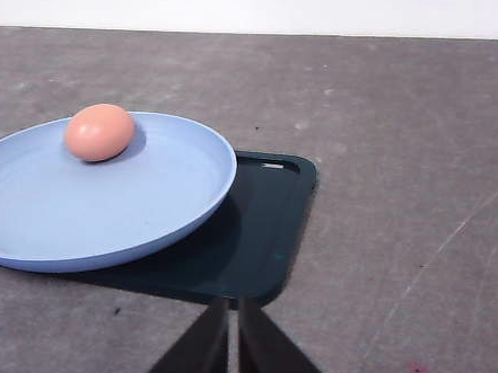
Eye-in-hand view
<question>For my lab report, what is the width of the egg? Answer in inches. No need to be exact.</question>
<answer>2</answer>
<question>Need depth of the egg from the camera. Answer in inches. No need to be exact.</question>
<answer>15</answer>
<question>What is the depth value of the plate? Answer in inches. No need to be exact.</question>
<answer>14</answer>
